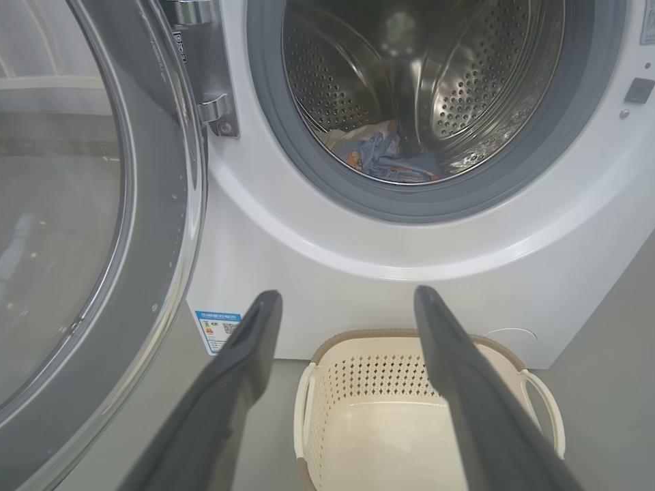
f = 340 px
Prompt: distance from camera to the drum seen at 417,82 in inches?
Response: The depth is 23in.

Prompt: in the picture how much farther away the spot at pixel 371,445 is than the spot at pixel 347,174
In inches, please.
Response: Around 3in deeper.

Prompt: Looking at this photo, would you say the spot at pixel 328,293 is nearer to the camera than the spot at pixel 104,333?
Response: no

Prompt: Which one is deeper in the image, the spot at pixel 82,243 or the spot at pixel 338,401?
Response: Looks like the spot at pixel 338,401.

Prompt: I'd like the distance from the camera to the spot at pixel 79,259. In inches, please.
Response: Roughly 8in from the viewpoint.

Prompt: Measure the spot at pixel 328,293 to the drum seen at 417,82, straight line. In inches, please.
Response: Looks like 16in.

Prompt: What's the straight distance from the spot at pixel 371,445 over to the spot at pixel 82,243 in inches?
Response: Somewhere around 17in.

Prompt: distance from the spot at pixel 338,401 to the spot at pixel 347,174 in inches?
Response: Estimated: 13in.

